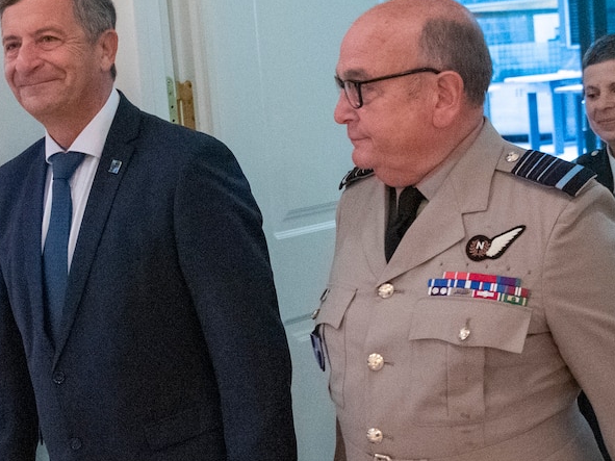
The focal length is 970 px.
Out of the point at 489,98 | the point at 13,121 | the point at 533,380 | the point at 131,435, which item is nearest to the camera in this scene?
the point at 533,380

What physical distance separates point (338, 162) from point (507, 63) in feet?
17.9

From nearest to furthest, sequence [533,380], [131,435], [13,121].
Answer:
1. [533,380]
2. [131,435]
3. [13,121]

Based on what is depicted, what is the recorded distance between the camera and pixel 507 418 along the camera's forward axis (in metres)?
1.37

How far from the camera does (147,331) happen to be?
5.39 ft

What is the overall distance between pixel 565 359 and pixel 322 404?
3.96ft

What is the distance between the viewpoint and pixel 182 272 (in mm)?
1652

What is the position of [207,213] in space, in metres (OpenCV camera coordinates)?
(-0.17, -0.03, 1.65)

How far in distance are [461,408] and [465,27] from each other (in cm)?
56

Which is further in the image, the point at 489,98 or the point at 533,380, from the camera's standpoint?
the point at 489,98

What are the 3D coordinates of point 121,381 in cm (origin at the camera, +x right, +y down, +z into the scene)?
(-31, 25, 164)

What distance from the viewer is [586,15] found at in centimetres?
736

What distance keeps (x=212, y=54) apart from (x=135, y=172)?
639mm

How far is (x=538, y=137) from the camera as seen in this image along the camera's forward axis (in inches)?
303

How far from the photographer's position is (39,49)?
5.63 feet

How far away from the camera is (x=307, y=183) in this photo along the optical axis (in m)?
2.49

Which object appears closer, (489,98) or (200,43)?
(200,43)

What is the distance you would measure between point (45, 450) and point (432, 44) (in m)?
1.22

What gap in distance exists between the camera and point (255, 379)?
1.62 m

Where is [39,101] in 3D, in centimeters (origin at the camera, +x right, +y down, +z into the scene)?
(-47, -23, 172)

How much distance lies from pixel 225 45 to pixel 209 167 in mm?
674

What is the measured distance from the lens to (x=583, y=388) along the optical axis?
137cm
